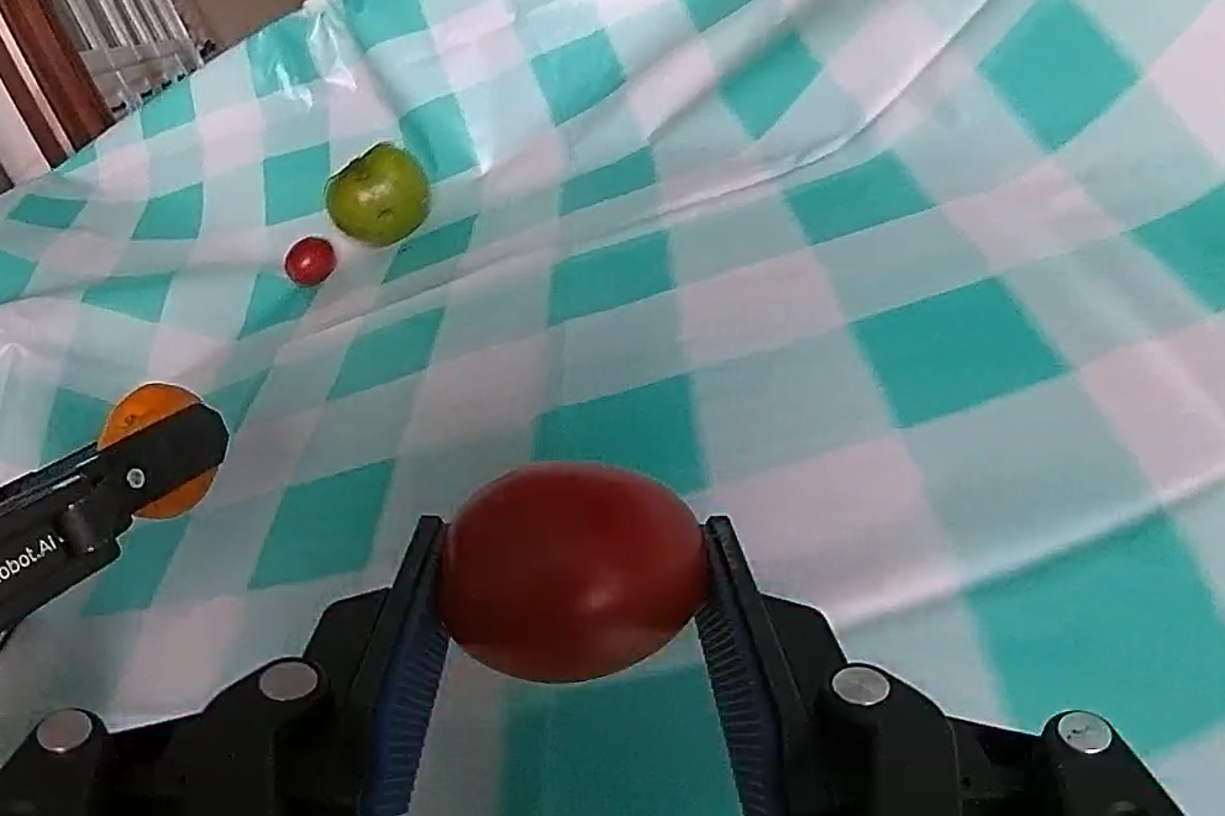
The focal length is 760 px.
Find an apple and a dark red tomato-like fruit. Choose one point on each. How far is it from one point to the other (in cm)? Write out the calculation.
Apple: at (380, 193), depth ≈ 45.4 cm
Dark red tomato-like fruit: at (572, 567), depth ≈ 10.3 cm
Difference in the image plane ≈ 17.6 cm
Depth difference = 45.4 - 10.3 = 35.1 cm
Distance = sqrt(difference in the image plane^2 + depth difference^2) = sqrt(17.6^2 + 35.1^2) = 39.3 cm
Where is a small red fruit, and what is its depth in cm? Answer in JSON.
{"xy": [311, 261], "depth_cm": 47.4}
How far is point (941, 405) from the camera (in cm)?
20.0
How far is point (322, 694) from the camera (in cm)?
7.6
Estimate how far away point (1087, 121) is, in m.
0.250
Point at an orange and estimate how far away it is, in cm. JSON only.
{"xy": [153, 399], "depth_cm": 20.7}
